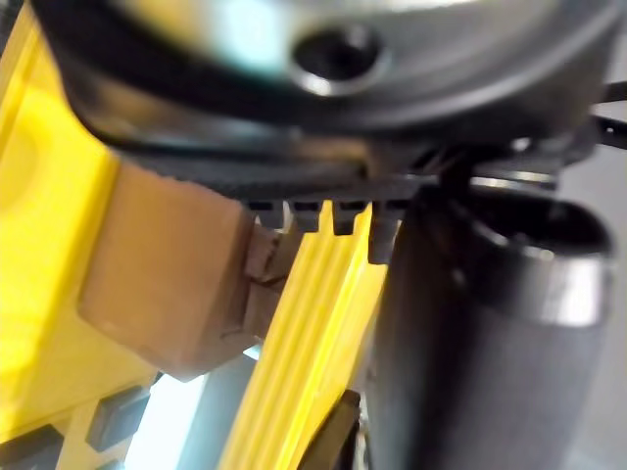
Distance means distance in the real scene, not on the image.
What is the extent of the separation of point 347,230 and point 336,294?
65 millimetres

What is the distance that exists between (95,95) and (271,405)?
0.696ft

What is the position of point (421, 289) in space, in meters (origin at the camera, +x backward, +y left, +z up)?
(-0.056, -0.018, -0.007)

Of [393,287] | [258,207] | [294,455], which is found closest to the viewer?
[393,287]

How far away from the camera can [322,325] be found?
0.199 meters

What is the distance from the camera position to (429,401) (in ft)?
0.179

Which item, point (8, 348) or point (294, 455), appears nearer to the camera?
point (294, 455)

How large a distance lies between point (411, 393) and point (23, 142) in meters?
0.609

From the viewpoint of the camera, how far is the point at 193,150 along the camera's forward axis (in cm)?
5.3

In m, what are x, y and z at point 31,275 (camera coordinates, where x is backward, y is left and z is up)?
(-0.495, 0.503, -0.042)

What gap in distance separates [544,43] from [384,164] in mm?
27

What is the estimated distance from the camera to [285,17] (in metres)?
0.039

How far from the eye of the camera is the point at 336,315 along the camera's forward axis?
19.8 centimetres

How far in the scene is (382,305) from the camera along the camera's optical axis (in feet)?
0.232

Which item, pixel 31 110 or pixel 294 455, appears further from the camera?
pixel 31 110

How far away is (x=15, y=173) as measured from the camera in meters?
0.422

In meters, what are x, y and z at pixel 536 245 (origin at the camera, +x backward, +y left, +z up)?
(-0.044, -0.031, 0.001)

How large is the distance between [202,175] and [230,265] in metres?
0.417

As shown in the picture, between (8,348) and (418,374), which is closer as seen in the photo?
(418,374)

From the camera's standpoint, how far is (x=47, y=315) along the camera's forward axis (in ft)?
1.782

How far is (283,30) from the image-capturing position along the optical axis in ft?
0.133

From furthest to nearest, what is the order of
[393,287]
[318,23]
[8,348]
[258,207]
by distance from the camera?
[8,348] > [258,207] > [393,287] > [318,23]
